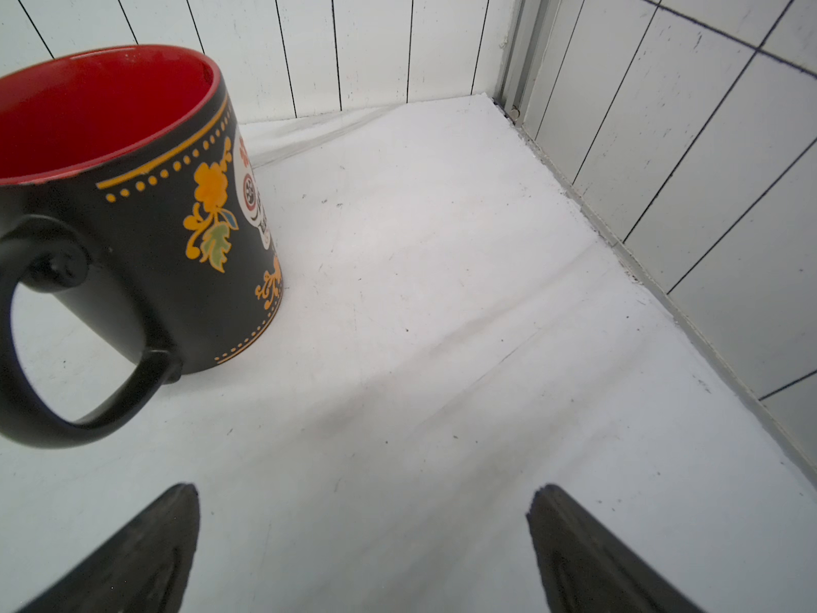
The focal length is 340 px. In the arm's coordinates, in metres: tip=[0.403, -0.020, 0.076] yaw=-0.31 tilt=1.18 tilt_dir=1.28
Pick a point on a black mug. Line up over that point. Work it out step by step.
Black mug: pixel (155, 264)
Where the gripper would land: (370, 540)
Error right in the picture ≈ -0.076 m
Error up in the picture ≈ 0.068 m
Picture right, in the arm's axes = (cos(yaw), sin(yaw)) = (cos(-0.31), sin(-0.31)) = (0.952, -0.305)
Picture up, in the arm's axes = (-sin(yaw), cos(yaw)) = (0.305, 0.952)
Move = error right * picture right + error up * picture up = -0.076 * (0.952, -0.305) + 0.068 * (0.305, 0.952) = (-0.052, 0.088) m
Goal = tip + move = (0.403, -0.020) + (-0.052, 0.088) = (0.351, 0.068) m
Distance to move = sqrt((-0.052)^2 + 0.088^2) = 0.102 m
Already lined up (within 0.02 m)? 0.102 >= 0.02, so no
